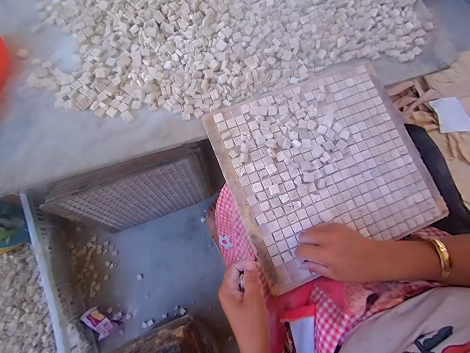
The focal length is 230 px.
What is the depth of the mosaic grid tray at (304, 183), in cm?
39.5
